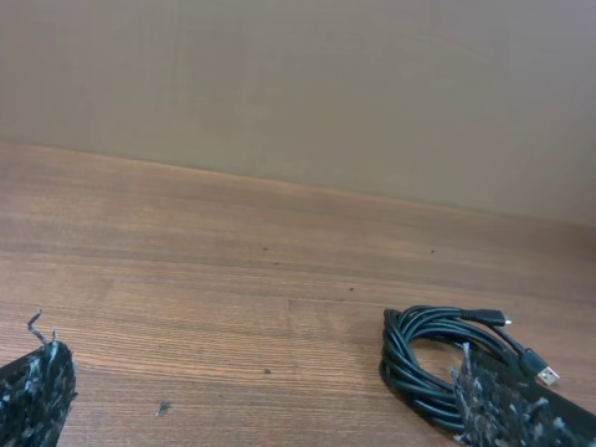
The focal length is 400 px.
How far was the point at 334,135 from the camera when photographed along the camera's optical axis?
2.012 ft

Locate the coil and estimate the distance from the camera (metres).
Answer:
(438, 360), 0.364 metres

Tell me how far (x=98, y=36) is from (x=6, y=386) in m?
0.555

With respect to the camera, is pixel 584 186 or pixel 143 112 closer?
pixel 143 112

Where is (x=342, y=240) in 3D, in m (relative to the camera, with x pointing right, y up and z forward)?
(0.054, -0.021, 0.514)

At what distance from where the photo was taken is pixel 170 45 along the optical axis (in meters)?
0.521

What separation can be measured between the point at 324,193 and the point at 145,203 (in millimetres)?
272

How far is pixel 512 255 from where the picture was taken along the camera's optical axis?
585 mm

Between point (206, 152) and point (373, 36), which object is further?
point (206, 152)

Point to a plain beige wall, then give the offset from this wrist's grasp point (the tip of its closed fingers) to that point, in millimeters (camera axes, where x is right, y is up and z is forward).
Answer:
(271, 86), offset (-31, 227, 470)

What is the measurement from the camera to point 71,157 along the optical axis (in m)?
0.546

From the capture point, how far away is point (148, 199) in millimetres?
492

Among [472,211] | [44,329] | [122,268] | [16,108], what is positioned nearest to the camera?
[44,329]

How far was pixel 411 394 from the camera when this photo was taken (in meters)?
0.302

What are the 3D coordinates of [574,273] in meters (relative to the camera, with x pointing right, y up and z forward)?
(0.381, -0.070, 0.578)

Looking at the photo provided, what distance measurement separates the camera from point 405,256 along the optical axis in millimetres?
513

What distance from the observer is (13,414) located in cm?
7.0

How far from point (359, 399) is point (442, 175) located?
1.505 feet

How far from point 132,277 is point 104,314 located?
52 millimetres
